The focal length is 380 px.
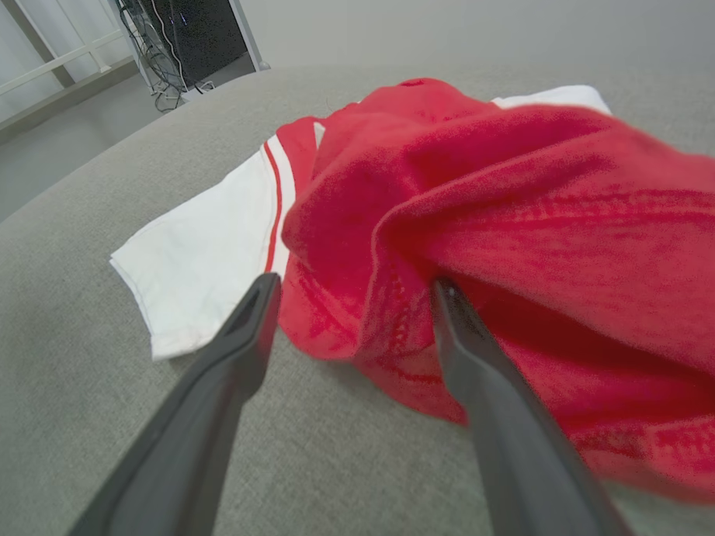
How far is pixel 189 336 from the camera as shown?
0.174 m

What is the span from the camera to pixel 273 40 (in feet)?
3.008

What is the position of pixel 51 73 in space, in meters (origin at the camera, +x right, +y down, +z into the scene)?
(-1.957, -1.246, 2.330)

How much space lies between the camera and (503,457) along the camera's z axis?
63 millimetres

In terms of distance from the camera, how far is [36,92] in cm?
231.1

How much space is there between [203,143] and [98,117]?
2384mm

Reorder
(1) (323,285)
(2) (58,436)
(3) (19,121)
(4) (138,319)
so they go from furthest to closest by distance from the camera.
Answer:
(3) (19,121) > (4) (138,319) > (2) (58,436) > (1) (323,285)

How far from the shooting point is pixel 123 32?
5.909 feet

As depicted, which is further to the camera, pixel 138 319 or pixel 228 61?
pixel 228 61

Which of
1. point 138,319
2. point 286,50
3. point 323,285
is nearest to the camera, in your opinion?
point 323,285

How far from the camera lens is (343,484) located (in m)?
0.121

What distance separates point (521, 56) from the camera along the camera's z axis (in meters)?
0.575

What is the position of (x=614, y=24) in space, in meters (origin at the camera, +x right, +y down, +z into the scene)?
(0.334, -0.318, 0.475)

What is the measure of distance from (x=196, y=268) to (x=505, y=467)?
0.188 metres

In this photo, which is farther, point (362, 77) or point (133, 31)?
point (133, 31)

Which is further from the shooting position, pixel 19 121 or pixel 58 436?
pixel 19 121

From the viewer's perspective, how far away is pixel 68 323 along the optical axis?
0.731ft

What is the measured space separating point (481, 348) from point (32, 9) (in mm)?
3312

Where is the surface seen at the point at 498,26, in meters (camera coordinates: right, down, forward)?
(0.215, -0.371, 0.568)

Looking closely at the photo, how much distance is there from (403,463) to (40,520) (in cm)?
14.8

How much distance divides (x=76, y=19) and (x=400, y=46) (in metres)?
2.784

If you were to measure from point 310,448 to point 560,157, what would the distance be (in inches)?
4.62

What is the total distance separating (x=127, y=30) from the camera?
179.0 centimetres
